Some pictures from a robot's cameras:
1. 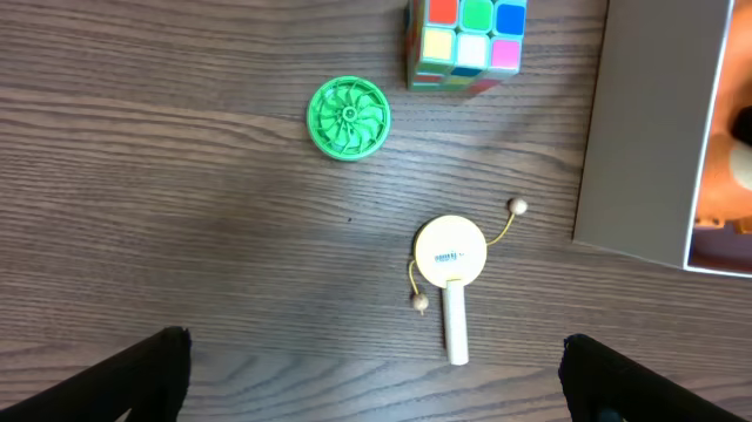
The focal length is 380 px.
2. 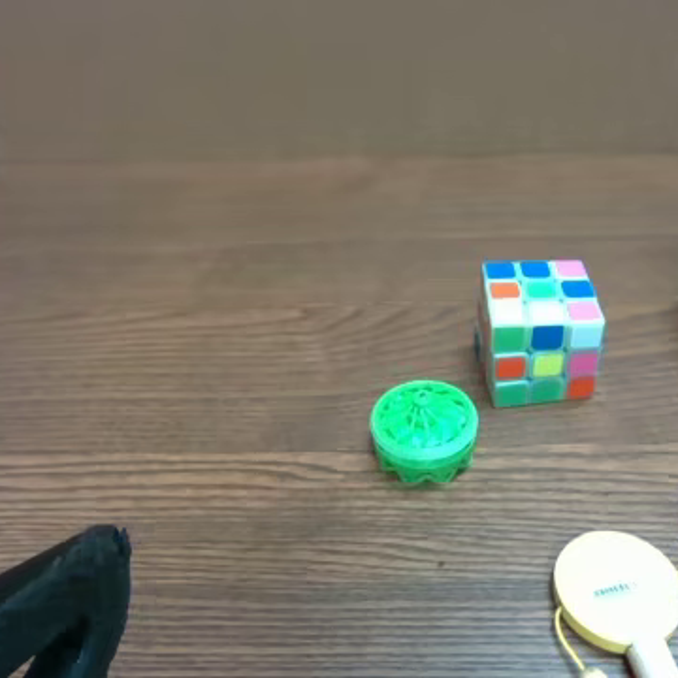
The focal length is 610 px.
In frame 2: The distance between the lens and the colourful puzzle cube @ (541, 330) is 0.300 m.
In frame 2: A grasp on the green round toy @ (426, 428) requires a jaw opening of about 0.051 m.
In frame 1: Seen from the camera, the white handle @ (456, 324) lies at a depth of 0.261 m.
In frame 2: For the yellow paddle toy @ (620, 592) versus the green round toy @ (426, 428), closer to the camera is the yellow paddle toy.
